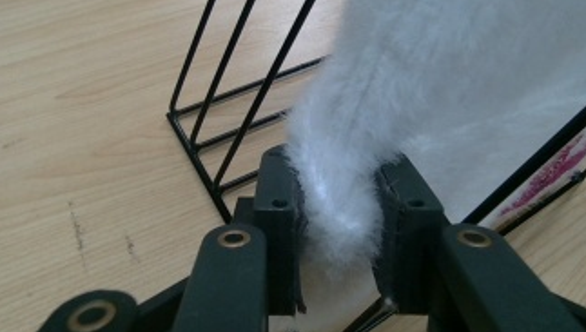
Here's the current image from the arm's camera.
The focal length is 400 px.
Between the surface at 450,312 and the surface at 69,233, which is at greater depth? Reply in plain English.
Comparing how far the surface at 450,312 and the surface at 69,233 are from the camera, the farther is the surface at 69,233.

What is the depth value of the surface at 414,329? Reply in plain English.
In this image, the depth of the surface at 414,329 is roughly 178 mm.

Which is the more distant of the surface at 389,28 and the surface at 39,144? Reply in plain English.
Of the pair the surface at 389,28 and the surface at 39,144, the one farther out is the surface at 39,144.

What is the distance between the camera and the surface at 227,37? Reply in plain English.
The depth at the surface at 227,37 is 287 mm.

Is the surface at 49,39 nearer than 400 mm to the camera or not? (Y/N)
Y

